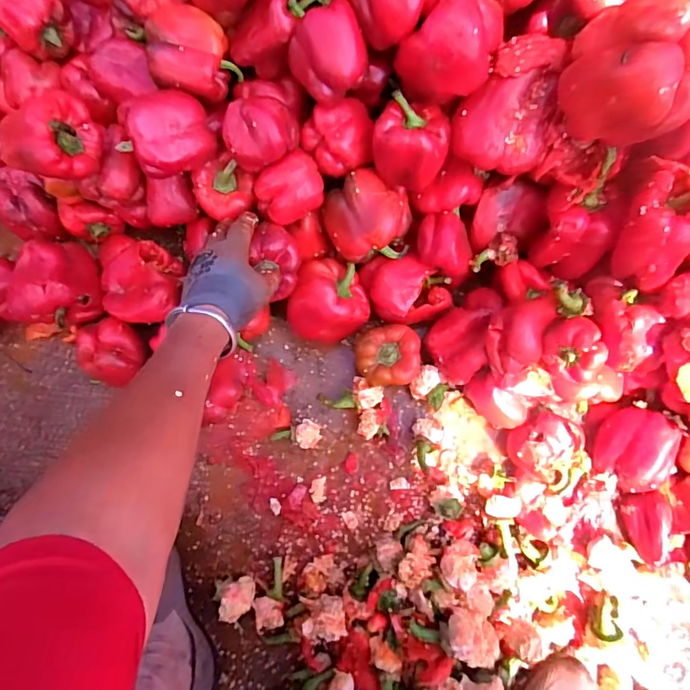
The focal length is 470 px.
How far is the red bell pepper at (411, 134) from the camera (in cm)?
48.7
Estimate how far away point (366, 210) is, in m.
0.498
